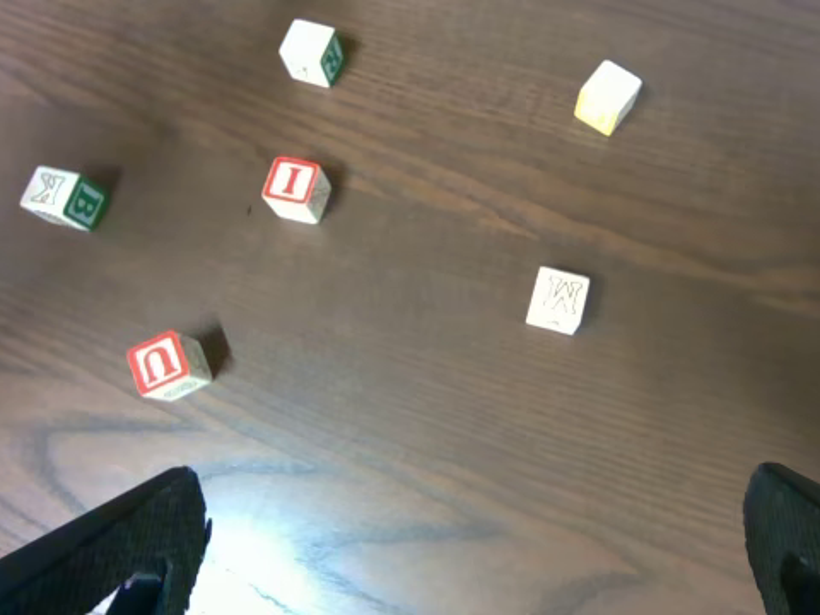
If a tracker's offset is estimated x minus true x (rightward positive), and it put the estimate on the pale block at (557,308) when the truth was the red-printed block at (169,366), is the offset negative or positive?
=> Positive.
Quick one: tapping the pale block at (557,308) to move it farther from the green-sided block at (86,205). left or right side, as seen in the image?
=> Left.
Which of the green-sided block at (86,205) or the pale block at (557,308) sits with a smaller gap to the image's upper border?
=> The green-sided block.
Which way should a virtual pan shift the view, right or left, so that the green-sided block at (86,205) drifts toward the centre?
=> Left.
